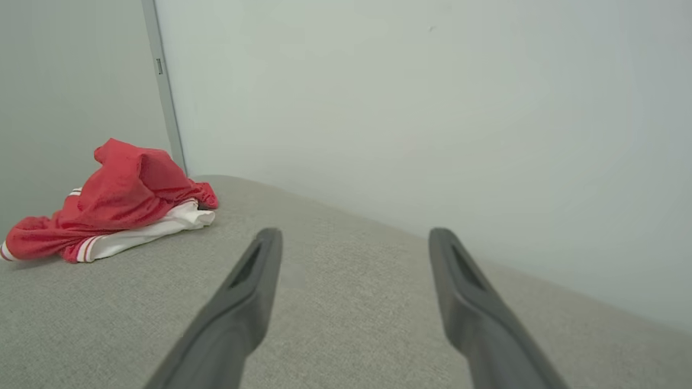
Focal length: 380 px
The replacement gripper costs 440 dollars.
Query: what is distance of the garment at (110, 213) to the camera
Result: 0.410 metres
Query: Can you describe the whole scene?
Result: A crumpled red and white piece of clothing lies on a grey surface at the left. Two dark gripper fingers reach in from the bottom, with nothing between them. Plain, pale walls or panels stand behind the surface.
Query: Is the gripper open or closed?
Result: It is open.
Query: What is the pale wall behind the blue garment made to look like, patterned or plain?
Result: Plain, but the garment is red and white, not blue.
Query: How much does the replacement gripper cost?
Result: The replacement gripper costs 440 dollars.
